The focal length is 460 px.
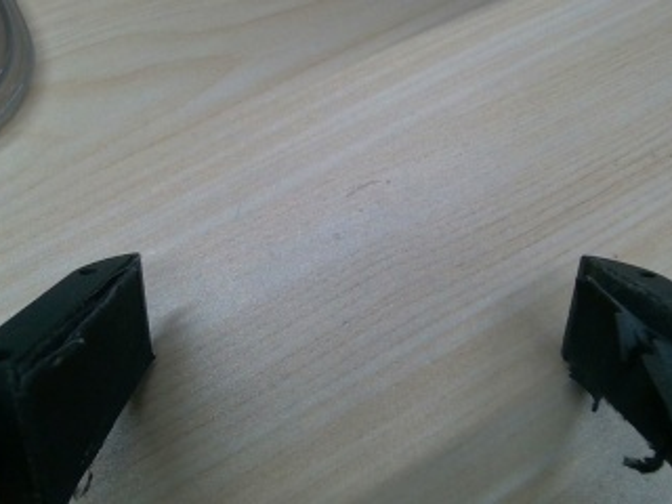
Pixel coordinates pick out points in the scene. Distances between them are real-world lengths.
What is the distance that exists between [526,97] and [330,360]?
0.311 feet

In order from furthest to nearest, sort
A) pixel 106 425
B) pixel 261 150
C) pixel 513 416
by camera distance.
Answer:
pixel 261 150
pixel 513 416
pixel 106 425

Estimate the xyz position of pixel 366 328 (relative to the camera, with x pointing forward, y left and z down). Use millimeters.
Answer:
(100, -7, 17)

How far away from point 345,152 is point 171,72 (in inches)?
2.33

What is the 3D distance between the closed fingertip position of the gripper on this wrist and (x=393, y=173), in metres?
0.030

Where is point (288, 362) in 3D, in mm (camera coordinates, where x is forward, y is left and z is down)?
(96, 10, 23)

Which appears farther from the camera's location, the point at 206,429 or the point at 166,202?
the point at 166,202

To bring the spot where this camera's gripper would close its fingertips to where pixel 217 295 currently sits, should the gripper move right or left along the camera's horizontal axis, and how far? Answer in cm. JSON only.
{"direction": "left", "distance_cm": 3.2}

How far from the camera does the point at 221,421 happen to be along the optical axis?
0.090 meters

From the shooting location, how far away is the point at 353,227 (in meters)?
0.112

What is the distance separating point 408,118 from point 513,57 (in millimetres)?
42

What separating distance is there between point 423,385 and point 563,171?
0.069 m

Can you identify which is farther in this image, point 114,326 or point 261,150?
point 261,150

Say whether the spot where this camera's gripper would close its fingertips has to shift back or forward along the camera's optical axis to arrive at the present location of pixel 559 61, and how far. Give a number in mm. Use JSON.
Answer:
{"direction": "forward", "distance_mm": 27}

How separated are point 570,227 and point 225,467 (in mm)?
96

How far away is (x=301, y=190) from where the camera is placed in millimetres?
116

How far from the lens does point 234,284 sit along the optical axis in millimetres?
104

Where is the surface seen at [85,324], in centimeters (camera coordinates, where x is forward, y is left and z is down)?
(6.4, 3.6, 1.0)

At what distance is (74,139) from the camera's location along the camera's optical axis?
0.397ft

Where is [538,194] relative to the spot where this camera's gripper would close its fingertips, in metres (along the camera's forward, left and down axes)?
(0.004, -0.047, -0.022)

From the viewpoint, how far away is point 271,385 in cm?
9.4

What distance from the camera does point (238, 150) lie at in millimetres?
121

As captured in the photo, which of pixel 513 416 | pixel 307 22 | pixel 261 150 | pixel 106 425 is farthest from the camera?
pixel 307 22

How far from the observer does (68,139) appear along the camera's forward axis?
12.1cm

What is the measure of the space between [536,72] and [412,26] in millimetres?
41

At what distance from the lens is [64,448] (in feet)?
0.197
